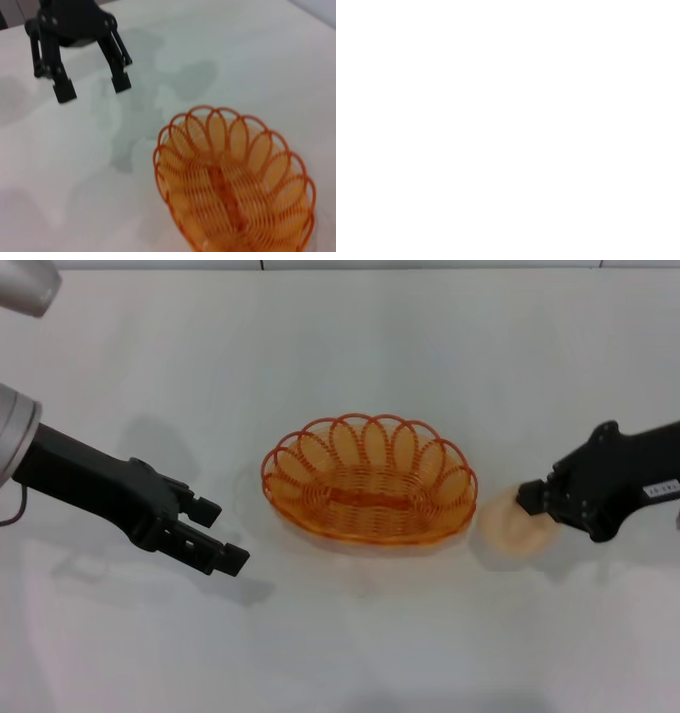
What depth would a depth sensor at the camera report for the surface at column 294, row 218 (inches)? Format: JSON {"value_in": 11.5}
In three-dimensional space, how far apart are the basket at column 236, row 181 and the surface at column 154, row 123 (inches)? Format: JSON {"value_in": 5.7}
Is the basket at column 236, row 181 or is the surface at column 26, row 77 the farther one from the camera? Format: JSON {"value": "surface at column 26, row 77"}
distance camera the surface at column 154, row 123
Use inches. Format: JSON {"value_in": 16.8}
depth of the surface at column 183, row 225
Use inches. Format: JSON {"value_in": 10.6}
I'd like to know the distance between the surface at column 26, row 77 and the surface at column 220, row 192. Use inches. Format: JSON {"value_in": 14.6}
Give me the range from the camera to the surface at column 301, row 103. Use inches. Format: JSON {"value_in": 17.2}
